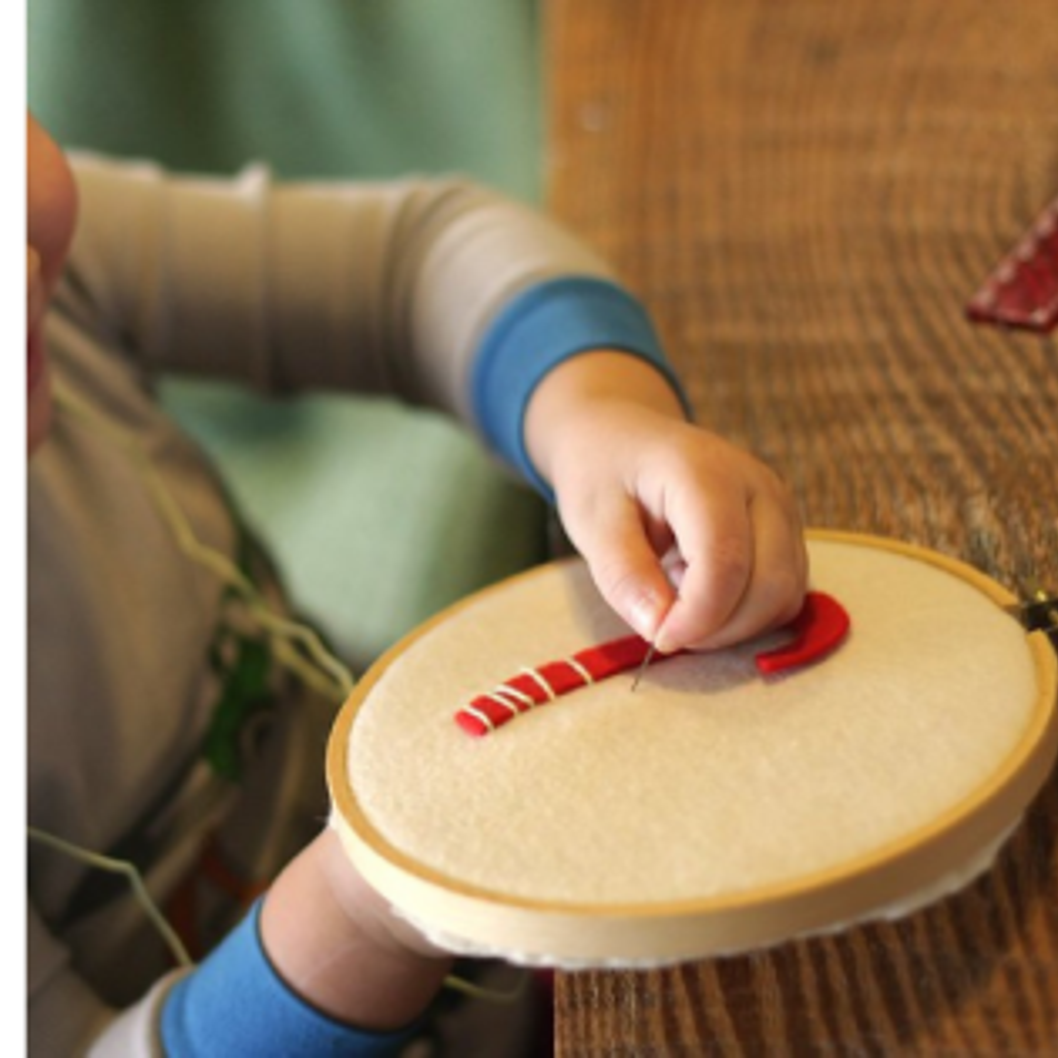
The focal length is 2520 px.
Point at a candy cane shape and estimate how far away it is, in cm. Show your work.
Pixel: (633, 653)
Edge pixels: (455, 713), (848, 623)
Span in pixels = sqrt((848 - 455)**2 + (713 - 623)**2) = 403 px
Real span ~ 9.4 cm
Distance = focal length * real span / span in pixels = 2520 * 9.4 / 403 = 58.8 cm
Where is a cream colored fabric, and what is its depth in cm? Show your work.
Pixel: (690, 743)
Edge pixels: (354, 790), (1039, 696)
Span in pixels = sqrt((1039 - 354)**2 + (790 - 696)**2) = 691 px
Real span ~ 15.3 cm
Distance = focal length * real span / span in pixels = 2520 * 15.3 / 691 = 55.8 cm
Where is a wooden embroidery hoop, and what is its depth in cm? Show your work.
Pixel: (717, 915)
Edge pixels: (361, 868), (1039, 787)
Span in pixels = sqrt((1039 - 361)**2 + (868 - 787)**2) = 683 px
Real span ~ 14.1 cm
Distance = focal length * real span / span in pixels = 2520 * 14.1 / 683 = 52.0 cm
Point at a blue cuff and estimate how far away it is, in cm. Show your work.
Pixel: (545, 347)
Edge pixels: (478, 418), (626, 290)
Span in pixels = sqrt((626 - 478)**2 + (418 - 290)**2) = 196 px
Real span ~ 5.9 cm
Distance = focal length * real span / span in pixels = 2520 * 5.9 / 196 = 75.9 cm
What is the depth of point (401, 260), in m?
0.87
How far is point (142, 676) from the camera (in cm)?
77.1
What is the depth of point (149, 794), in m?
0.75
